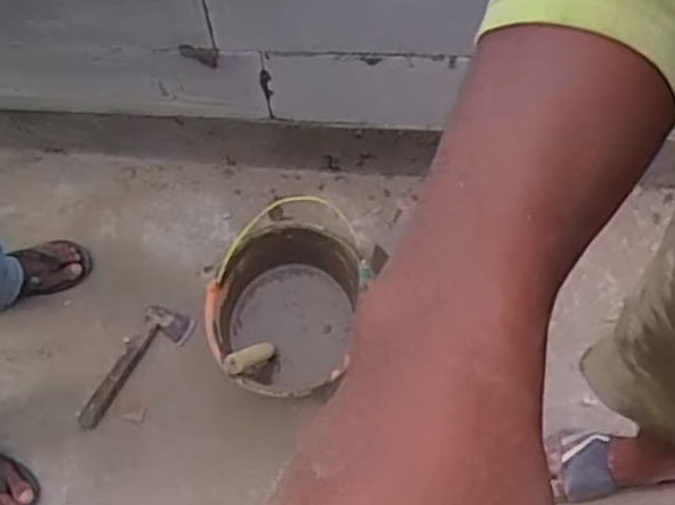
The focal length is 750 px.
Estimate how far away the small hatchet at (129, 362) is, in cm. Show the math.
Opposite edges: (172, 310), (93, 428)
Real span ≈ 27.7 cm
Apparent span = √((172 - 93)² + (428 - 310)²) = 142 px
Distance = focal length · real span / apparent span = 750 · 27.7 / 142 = 146.3 cm
